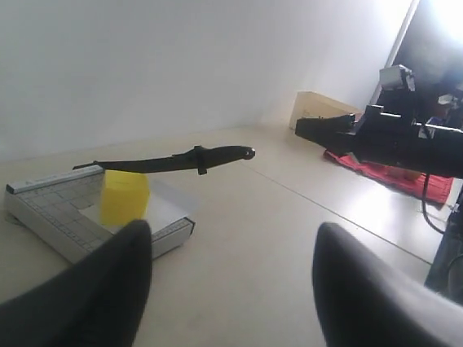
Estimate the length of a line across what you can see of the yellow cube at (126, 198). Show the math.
Real size ≈ 6.4 cm
Edges: (101, 197), (147, 199)
Apparent size = √((147 - 101)² + (199 - 197)²) = 46 px
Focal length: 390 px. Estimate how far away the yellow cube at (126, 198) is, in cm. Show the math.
Depth = focal length × real size / apparent size = 390 × 6.4 / 46 = 54.3 cm
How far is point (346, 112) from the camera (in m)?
1.45
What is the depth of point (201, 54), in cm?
103.2
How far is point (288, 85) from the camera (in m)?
1.54
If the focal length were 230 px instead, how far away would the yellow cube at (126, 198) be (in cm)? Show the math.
Depth = focal length × real size / apparent size = 230 × 6.4 / 46 = 32.0 cm
